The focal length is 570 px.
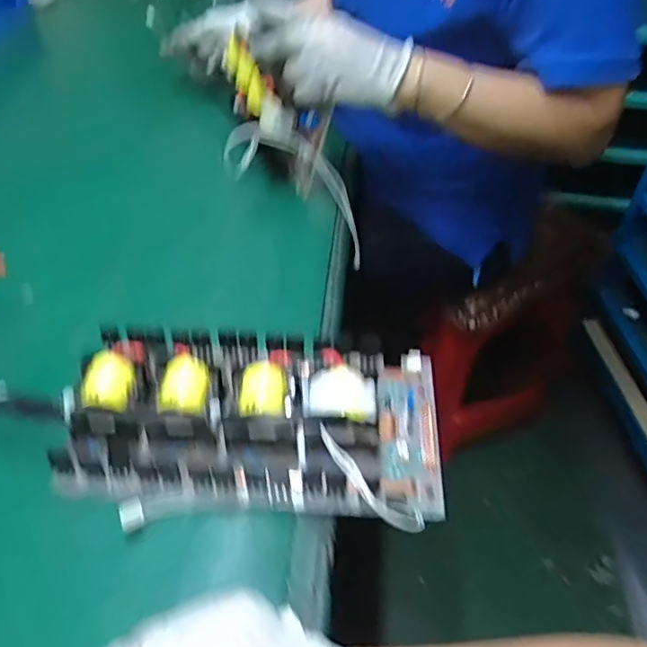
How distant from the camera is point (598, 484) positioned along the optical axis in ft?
3.885

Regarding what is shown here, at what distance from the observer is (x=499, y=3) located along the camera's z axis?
57.5cm

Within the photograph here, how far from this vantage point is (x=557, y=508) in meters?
1.165

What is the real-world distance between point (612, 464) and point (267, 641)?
109.0 centimetres

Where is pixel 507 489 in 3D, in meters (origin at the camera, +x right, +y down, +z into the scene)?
(0.373, 0.337, 1.178)

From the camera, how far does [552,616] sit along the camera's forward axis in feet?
3.463

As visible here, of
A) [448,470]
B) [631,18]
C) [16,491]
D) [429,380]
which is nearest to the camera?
[16,491]

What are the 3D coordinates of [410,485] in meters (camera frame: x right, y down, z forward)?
(0.063, 0.119, 0.422)

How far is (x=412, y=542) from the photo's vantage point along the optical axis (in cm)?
108.8

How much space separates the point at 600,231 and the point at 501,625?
0.756 m

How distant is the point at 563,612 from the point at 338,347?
0.861 m

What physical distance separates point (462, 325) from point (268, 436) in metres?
0.572

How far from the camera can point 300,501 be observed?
0.413 meters

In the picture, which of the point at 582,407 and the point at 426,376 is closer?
the point at 426,376

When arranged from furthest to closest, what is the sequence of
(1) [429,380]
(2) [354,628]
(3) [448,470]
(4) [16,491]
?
(3) [448,470] → (2) [354,628] → (1) [429,380] → (4) [16,491]

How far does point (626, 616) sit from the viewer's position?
1.058 metres

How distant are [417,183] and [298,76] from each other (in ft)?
0.921

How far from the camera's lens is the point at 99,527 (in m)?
0.400

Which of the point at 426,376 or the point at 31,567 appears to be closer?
the point at 31,567

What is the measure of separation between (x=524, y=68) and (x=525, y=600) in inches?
36.16

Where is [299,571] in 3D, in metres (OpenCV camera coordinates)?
(-0.016, 0.168, 0.389)

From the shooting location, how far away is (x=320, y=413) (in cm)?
41.6

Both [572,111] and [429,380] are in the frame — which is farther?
[572,111]
